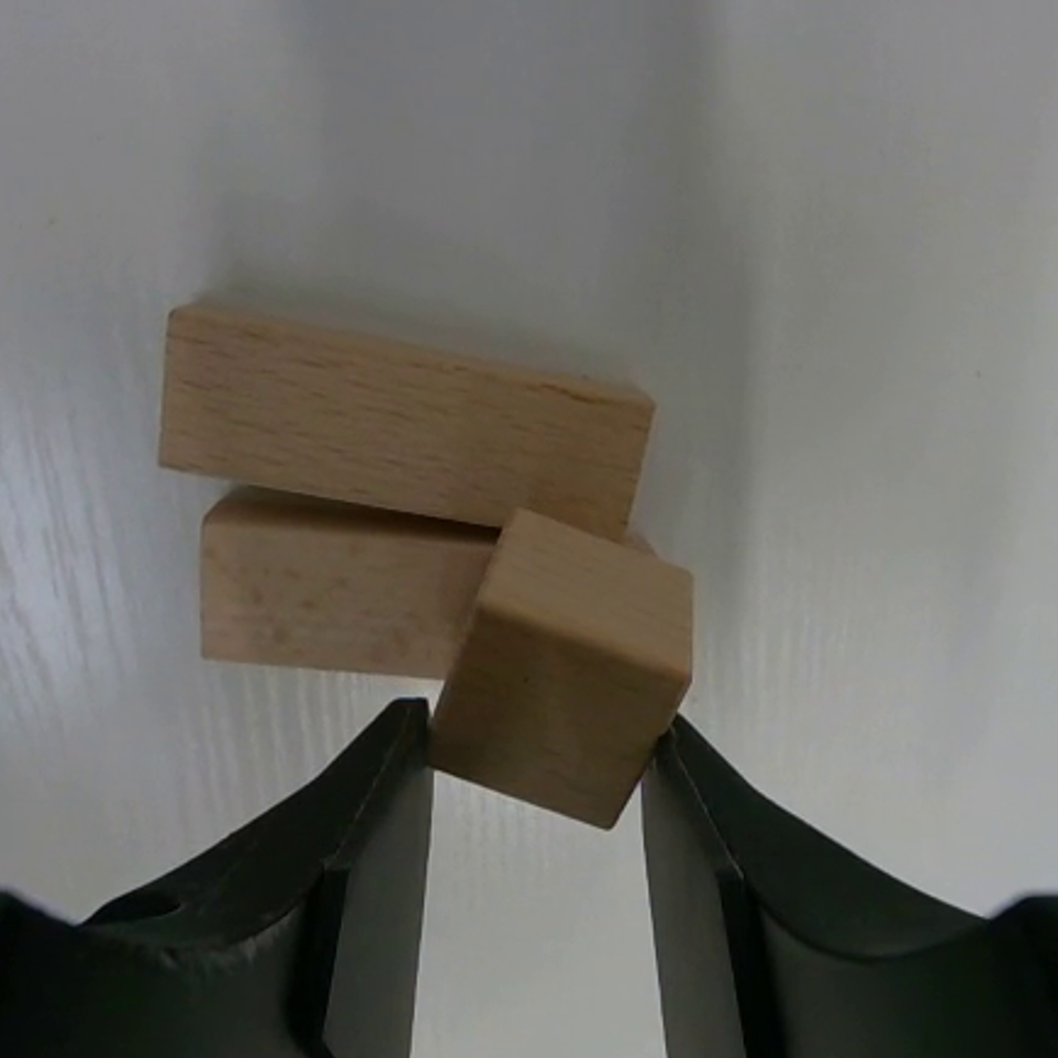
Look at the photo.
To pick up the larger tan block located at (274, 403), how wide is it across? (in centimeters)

Approximately 2.6 centimeters

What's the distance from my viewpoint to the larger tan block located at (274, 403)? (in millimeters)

Approximately 147 millimeters

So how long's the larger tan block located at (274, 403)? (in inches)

Approximately 2.9 inches

